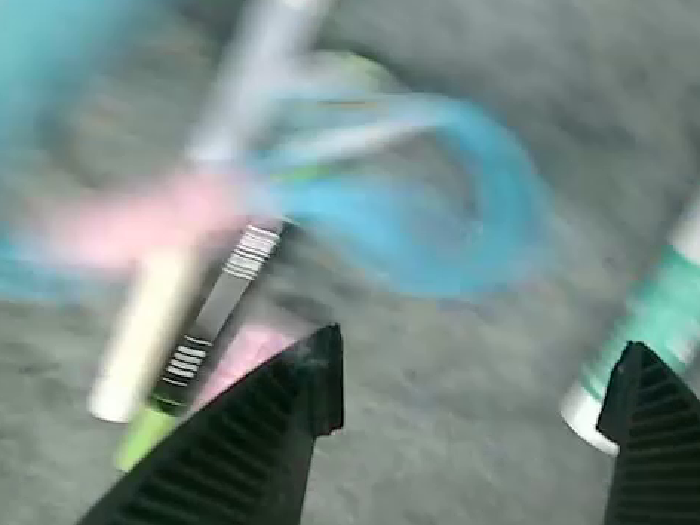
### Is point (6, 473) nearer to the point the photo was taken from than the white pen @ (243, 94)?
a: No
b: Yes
a

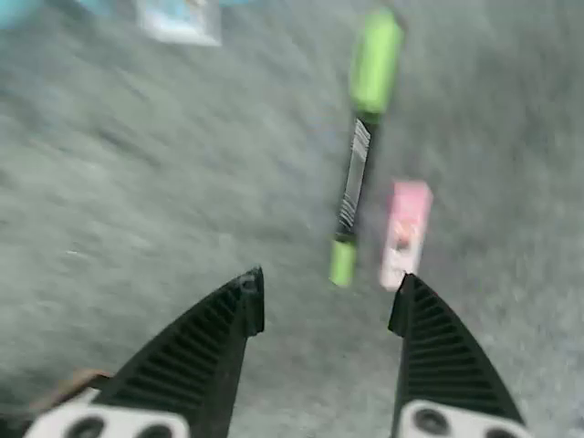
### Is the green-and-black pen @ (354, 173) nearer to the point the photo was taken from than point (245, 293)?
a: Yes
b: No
b

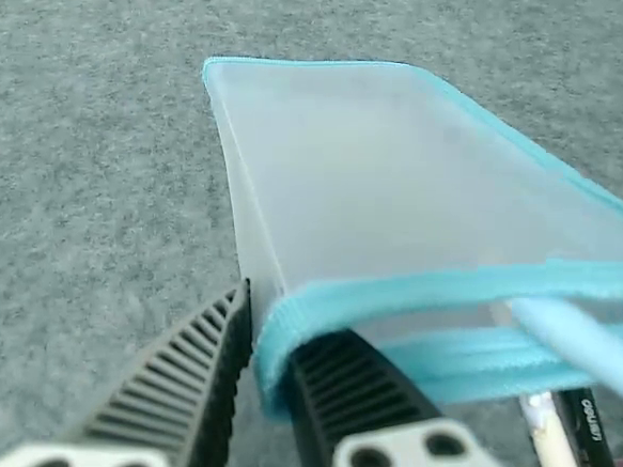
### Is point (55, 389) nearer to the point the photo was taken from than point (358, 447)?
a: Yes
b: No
b

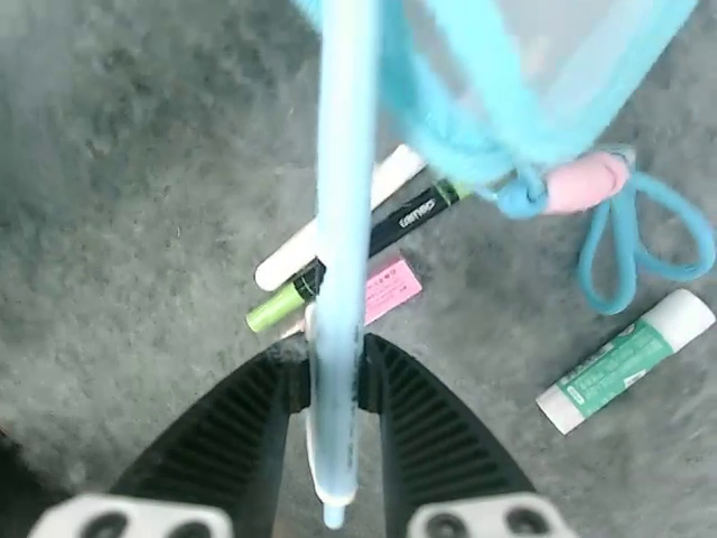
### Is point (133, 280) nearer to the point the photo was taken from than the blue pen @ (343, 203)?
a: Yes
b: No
b

